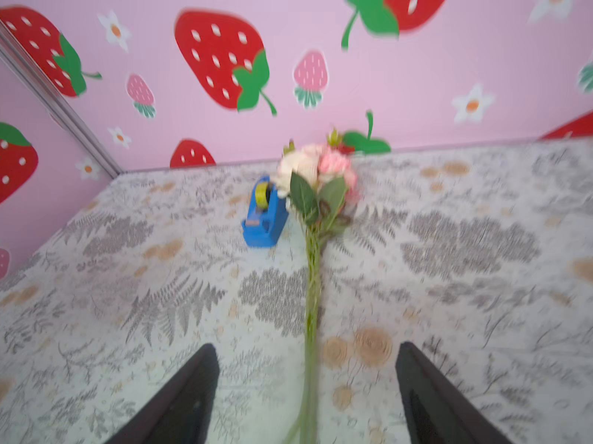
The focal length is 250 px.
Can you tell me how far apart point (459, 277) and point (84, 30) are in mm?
785

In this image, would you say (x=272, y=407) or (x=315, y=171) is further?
(x=315, y=171)

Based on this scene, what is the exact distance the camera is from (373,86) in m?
0.438

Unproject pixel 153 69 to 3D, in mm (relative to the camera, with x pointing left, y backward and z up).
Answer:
(300, -536, 302)

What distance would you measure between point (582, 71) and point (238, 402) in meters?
0.618

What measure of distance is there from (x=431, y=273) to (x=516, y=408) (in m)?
0.130

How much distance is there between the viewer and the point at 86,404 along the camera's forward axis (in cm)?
30.9

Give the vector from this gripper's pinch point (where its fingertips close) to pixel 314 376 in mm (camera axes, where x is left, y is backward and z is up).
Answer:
(-14, -164, -100)

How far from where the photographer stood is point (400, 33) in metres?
0.378

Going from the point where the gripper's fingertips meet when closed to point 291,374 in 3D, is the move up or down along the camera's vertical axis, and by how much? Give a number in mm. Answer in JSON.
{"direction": "down", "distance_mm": 102}

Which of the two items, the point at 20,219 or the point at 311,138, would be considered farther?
the point at 20,219

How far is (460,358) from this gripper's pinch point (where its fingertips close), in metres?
0.219

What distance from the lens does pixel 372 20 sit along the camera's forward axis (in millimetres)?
377

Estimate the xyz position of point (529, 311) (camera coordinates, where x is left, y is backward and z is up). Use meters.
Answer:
(-0.237, -0.243, -0.085)

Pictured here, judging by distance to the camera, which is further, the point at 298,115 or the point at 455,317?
the point at 298,115

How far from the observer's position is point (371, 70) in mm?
424

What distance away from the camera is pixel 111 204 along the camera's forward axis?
634mm

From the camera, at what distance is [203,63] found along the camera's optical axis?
0.500m

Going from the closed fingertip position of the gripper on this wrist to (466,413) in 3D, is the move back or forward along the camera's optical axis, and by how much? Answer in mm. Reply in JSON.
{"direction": "back", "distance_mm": 35}

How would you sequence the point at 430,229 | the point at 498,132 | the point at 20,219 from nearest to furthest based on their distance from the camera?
the point at 430,229, the point at 498,132, the point at 20,219

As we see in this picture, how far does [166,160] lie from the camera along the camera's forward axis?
0.711 m

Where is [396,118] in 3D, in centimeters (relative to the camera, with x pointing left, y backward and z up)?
(-19.1, -46.4, 18.4)

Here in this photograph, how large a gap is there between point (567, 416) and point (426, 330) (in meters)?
0.110

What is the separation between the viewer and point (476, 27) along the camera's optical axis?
34.7cm

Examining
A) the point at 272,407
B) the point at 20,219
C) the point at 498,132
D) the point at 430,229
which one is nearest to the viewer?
the point at 272,407

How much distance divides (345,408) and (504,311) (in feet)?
0.611

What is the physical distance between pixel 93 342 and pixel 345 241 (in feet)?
1.253
